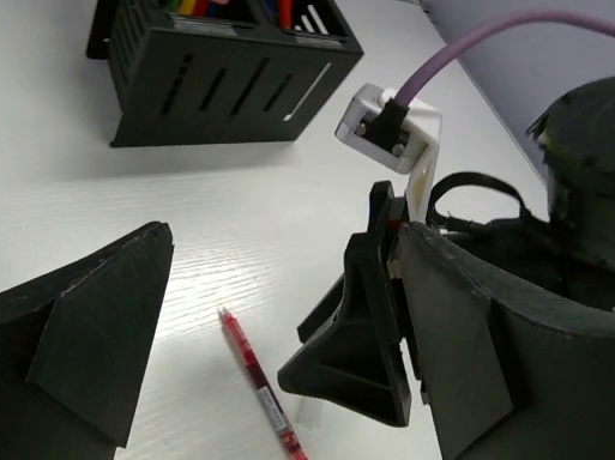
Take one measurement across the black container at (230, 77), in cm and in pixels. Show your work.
Physical size ≈ 21.6 cm
Edges: (92, 30), (336, 87)
Apparent size = √((336 - 92)² + (87 - 30)²) = 251 px
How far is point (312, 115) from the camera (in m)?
0.46
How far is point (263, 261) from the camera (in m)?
0.39
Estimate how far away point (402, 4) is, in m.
0.83
